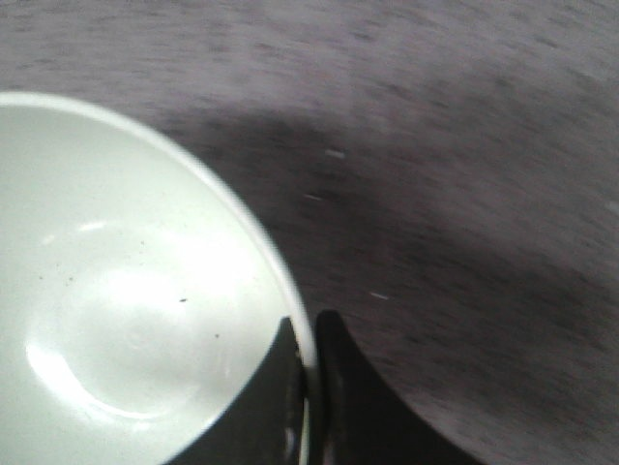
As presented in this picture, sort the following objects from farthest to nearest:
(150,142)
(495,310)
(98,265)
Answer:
(495,310) > (98,265) > (150,142)

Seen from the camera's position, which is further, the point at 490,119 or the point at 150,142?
the point at 490,119

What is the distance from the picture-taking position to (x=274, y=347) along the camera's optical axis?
0.315 feet

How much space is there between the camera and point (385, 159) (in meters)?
0.194

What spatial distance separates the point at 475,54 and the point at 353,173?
68 millimetres

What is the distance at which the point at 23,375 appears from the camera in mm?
145

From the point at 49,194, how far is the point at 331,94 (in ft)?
0.372

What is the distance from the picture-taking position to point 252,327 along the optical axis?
13.6cm

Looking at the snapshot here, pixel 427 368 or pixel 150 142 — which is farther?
pixel 427 368

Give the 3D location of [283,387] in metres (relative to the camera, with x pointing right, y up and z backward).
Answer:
(-0.004, -0.028, -0.081)

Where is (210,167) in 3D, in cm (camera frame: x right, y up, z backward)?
(-4.0, 2.3, -20.1)

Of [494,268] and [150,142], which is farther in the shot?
[494,268]

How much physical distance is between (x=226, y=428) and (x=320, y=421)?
0.029 meters

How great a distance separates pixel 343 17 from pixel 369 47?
0.017m

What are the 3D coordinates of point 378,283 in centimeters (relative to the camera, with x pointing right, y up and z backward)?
(2.9, -2.5, -19.1)

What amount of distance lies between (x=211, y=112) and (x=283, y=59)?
0.038m

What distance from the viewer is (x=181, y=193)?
130 millimetres

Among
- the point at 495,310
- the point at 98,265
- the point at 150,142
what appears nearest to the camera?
the point at 150,142

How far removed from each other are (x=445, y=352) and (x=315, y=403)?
109 millimetres

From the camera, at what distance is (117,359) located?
147 millimetres

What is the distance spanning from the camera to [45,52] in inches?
8.27

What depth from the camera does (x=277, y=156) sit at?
19.8 centimetres

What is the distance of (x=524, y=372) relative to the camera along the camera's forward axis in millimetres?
185
